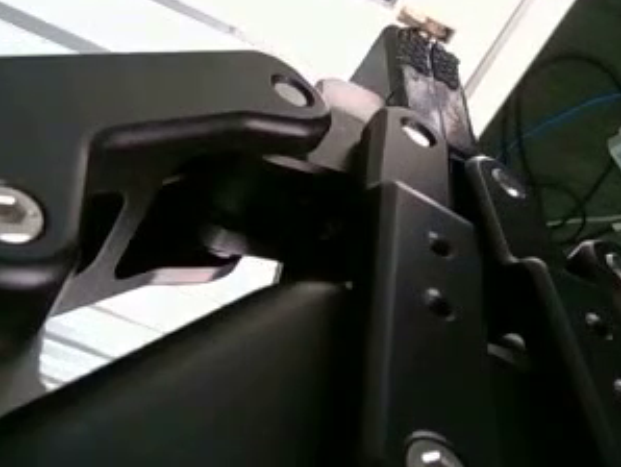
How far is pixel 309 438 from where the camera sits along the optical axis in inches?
3.03

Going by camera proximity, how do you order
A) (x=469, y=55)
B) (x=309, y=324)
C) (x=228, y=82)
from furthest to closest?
(x=469, y=55) > (x=228, y=82) > (x=309, y=324)

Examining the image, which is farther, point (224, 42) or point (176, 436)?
point (224, 42)

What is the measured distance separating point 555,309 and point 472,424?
0.03 metres

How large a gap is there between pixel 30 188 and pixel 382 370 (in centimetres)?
3.8

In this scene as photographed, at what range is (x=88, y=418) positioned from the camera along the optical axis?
0.07 m

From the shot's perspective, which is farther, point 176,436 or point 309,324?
point 309,324

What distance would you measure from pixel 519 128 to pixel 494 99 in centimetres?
97.0

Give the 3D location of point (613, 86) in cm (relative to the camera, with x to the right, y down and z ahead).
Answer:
(46.5, -22.5, 125.1)

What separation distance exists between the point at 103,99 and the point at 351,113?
0.171ft

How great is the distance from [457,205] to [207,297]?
357 millimetres

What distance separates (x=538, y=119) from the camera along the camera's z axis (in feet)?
4.27

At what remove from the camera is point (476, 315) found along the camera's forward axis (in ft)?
0.31

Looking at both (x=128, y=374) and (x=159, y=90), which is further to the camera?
(x=159, y=90)

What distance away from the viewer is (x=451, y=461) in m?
0.07

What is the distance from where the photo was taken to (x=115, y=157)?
0.311 ft

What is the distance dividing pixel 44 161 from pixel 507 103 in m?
1.27

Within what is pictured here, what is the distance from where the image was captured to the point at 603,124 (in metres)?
1.29

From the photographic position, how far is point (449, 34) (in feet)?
1.19

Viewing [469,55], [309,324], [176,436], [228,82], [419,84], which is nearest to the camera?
[176,436]

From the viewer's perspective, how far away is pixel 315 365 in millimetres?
86

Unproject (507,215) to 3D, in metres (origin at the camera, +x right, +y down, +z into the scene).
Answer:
(0.030, -0.003, 0.126)

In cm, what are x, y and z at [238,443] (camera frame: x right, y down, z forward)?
(-0.6, 1.8, 7.3)
